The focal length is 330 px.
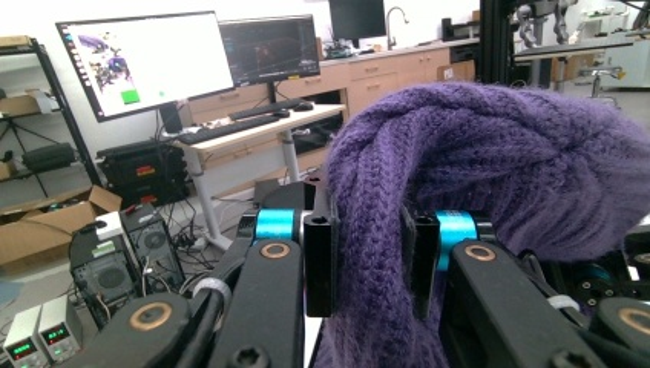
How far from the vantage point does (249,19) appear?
5.611ft

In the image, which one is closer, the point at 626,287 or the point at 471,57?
the point at 626,287

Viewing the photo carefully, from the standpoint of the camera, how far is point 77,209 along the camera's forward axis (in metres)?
1.94

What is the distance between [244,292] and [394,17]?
12.887ft

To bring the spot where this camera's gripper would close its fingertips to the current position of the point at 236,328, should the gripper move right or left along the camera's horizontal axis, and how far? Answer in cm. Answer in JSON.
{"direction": "left", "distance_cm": 2.4}

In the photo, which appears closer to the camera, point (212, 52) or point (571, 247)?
point (571, 247)

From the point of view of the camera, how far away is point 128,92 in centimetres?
135.6

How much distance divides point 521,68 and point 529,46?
241 mm

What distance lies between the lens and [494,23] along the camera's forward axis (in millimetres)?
1256

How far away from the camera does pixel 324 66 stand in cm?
270.2

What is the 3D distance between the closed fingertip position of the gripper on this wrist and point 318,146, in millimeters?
2846

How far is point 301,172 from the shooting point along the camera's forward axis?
285.3cm

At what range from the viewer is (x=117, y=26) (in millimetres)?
1294

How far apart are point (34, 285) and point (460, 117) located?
2340 millimetres

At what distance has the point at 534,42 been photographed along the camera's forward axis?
10.755 feet

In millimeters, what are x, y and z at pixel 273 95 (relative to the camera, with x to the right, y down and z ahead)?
(-306, -520, 1971)

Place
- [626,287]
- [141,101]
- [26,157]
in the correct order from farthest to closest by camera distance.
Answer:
1. [26,157]
2. [141,101]
3. [626,287]

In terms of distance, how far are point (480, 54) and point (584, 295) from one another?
4.572 ft

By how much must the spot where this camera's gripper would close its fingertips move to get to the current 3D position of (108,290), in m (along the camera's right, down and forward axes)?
(-0.800, 0.382, 1.087)

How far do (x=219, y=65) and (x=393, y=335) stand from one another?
1707 millimetres

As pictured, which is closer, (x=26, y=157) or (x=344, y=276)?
(x=344, y=276)

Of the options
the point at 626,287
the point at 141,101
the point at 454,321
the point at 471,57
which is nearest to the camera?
the point at 454,321

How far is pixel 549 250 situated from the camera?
126mm

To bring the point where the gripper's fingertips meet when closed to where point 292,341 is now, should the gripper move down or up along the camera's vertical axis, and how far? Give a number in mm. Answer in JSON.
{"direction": "down", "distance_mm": 17}

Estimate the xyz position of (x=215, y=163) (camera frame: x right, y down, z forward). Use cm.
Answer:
(-57.8, -10.7, 174.9)

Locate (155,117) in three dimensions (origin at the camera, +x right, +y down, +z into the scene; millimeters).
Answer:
(-1394, -544, 2720)

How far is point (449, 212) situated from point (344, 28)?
340.0 centimetres
